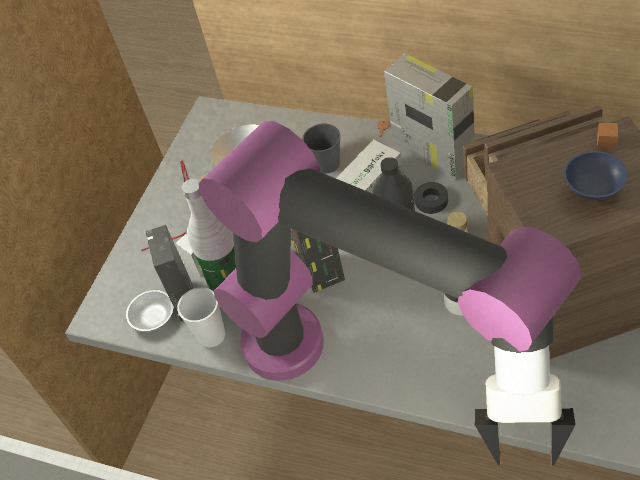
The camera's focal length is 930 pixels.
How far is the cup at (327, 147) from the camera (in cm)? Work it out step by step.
Physical size ~ 9.5 cm
Endpoints: (314, 125), (338, 166)
Apparent size = sqrt((338 - 314)**2 + (166 - 125)**2) = 48 px
Depth = focal length * physical size / apparent size = 930 * 9.5 / 48 = 184.1 cm
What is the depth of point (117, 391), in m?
2.298
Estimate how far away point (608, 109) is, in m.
1.848
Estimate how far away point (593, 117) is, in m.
1.469
